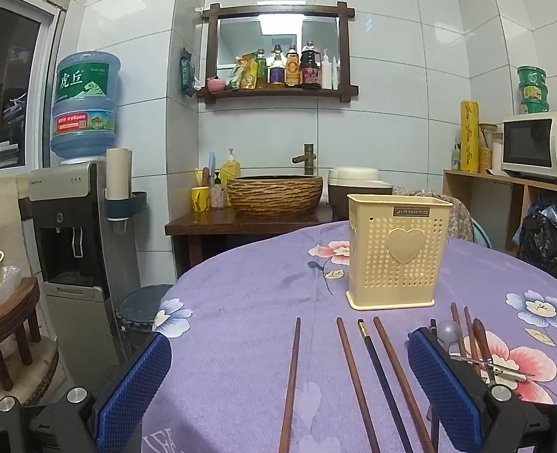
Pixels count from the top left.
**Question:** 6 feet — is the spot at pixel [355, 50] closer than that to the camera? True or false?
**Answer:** True.

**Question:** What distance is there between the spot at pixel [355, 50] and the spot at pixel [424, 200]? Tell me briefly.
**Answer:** Roughly 4.1 feet.

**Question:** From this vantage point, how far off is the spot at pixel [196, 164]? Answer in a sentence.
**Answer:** That's 4.6 feet.

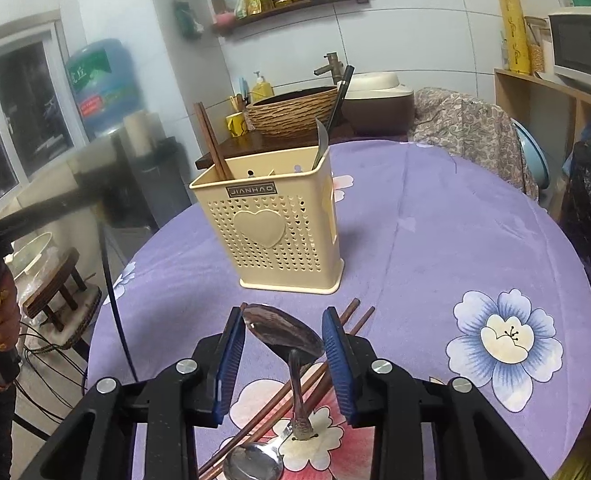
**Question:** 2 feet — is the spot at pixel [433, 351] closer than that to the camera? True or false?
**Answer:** True.

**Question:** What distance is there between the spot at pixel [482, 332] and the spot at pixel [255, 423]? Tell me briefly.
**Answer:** Roughly 0.8 feet.

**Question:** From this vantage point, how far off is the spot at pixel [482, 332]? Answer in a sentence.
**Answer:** That's 0.7 feet.

